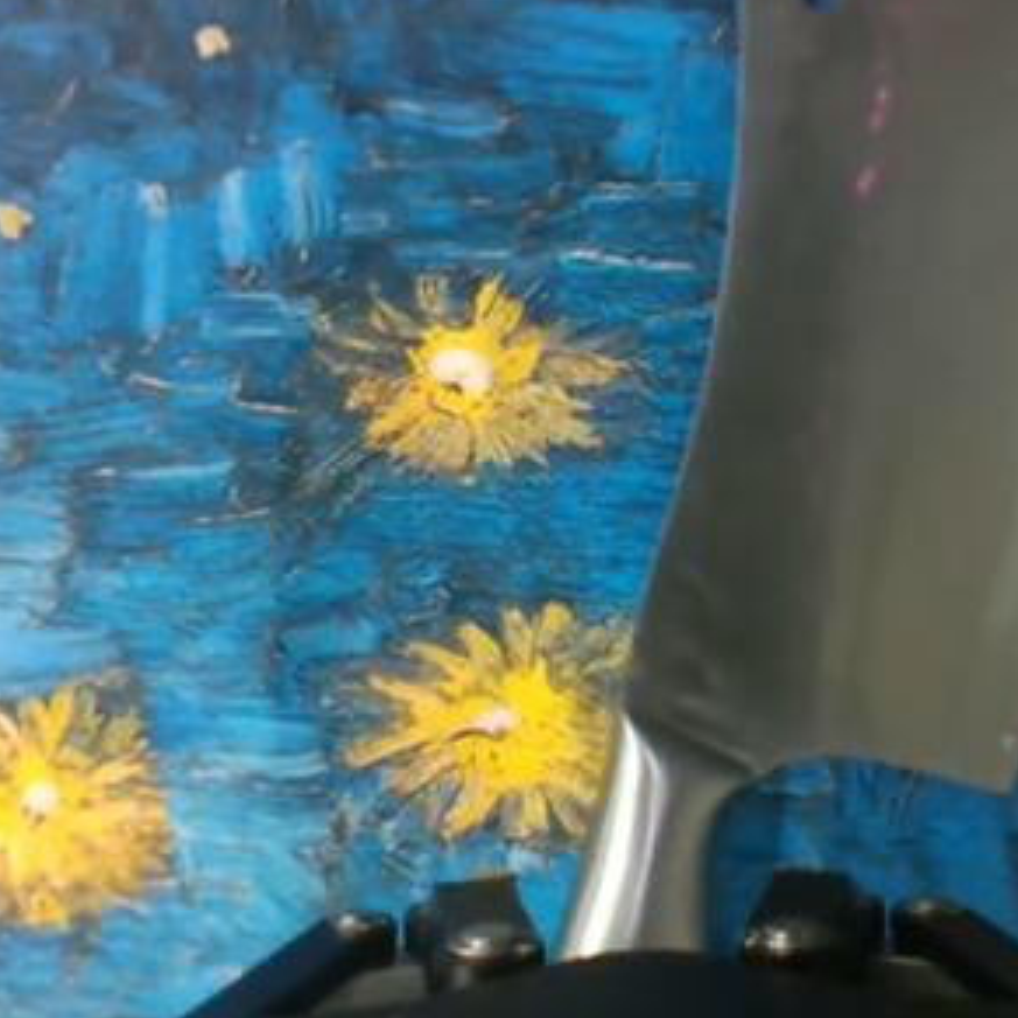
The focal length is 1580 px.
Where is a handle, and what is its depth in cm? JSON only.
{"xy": [634, 844], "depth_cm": 30.2}
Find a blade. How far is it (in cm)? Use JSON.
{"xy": [921, 337], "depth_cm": 30.9}
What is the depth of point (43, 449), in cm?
30.8
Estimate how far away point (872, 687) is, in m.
0.31
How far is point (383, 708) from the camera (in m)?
0.31
